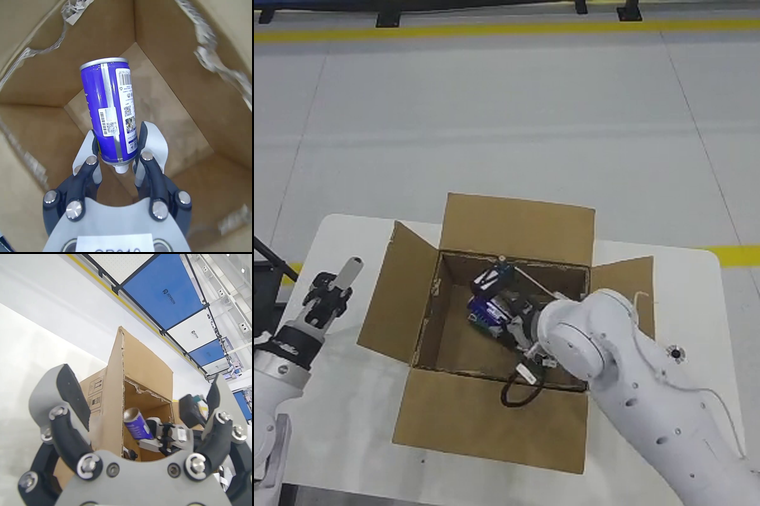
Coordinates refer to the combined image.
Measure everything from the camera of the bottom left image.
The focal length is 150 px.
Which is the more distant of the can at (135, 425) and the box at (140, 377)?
The box
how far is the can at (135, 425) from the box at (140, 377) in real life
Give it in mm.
135 millimeters
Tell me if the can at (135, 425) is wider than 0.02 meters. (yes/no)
Yes
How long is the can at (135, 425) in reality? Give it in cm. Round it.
8 centimeters
